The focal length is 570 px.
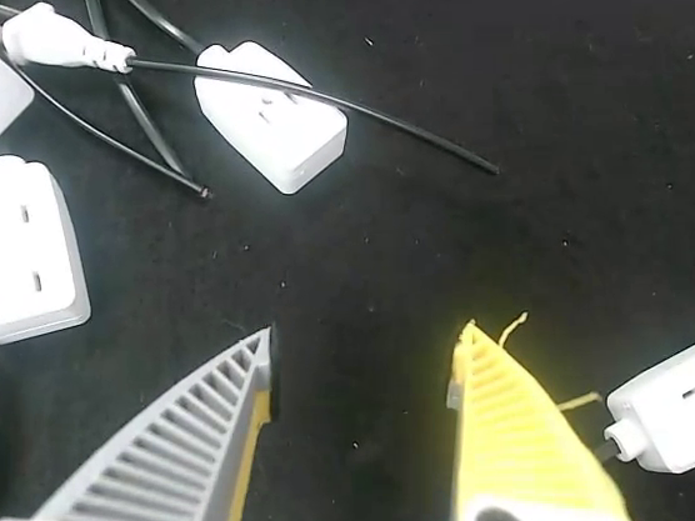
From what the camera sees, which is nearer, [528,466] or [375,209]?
[528,466]

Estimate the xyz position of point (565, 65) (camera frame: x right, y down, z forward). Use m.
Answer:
(0.089, -0.080, 0.236)

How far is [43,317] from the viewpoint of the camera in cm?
15.6

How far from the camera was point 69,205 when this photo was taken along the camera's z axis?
7.25 inches

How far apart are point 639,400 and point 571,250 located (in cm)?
5.7

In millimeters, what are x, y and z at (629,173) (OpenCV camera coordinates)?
(109, -34, 222)

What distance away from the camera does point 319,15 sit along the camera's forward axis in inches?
8.91

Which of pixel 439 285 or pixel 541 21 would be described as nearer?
pixel 439 285

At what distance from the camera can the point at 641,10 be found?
25.3 centimetres

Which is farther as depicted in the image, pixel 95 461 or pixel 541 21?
pixel 541 21

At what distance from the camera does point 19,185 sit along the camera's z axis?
16.4 cm

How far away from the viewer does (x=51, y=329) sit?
0.546 ft

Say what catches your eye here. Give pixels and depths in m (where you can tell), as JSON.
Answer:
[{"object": "small outlet block", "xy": [684, 399], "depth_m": 0.177}, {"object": "black cord", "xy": [421, 133]}, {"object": "double outlet block", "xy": [14, 250], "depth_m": 0.157}]

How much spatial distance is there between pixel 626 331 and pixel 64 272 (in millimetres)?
182

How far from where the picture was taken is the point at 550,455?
0.289ft

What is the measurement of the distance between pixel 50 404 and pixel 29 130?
0.299 ft

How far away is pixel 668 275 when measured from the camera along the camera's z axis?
0.210 meters
